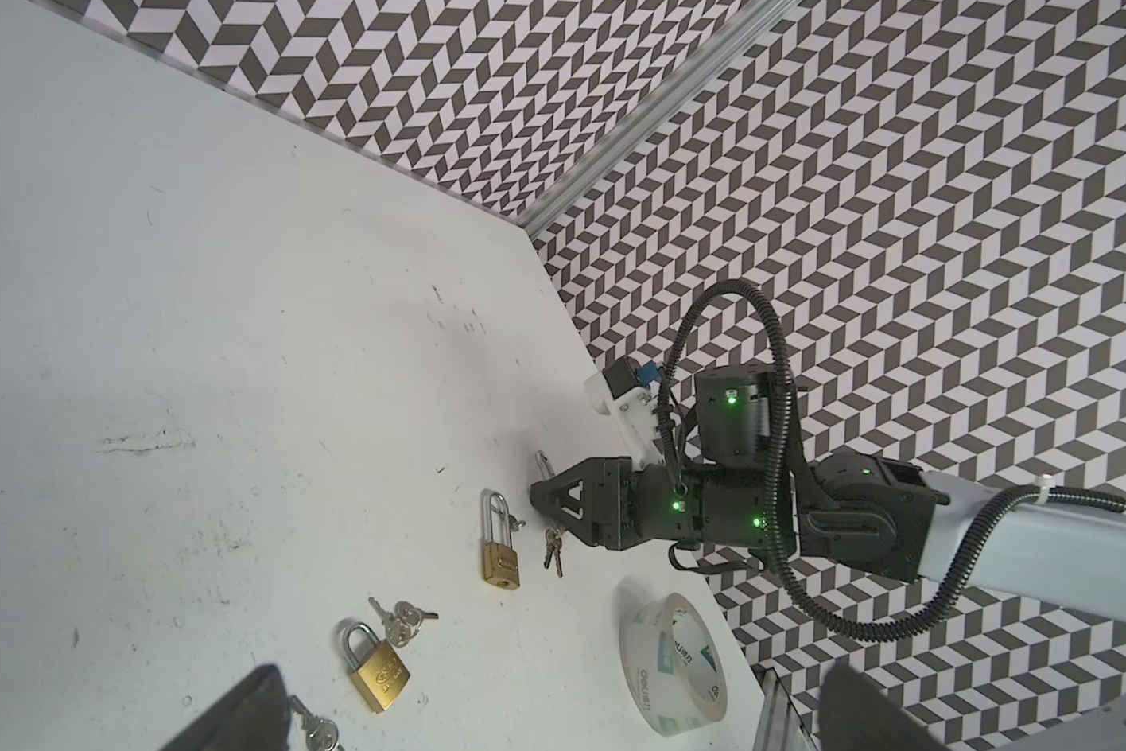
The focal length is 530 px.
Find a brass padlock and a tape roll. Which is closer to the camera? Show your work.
Brass padlock: at (502, 572), depth ≈ 39.2 cm
Tape roll: at (672, 665), depth ≈ 44.7 cm
Comparison: 39.2 < 44.7
Closer: brass padlock
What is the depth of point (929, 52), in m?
0.64
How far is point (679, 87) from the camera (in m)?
0.75
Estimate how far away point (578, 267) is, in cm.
86.3
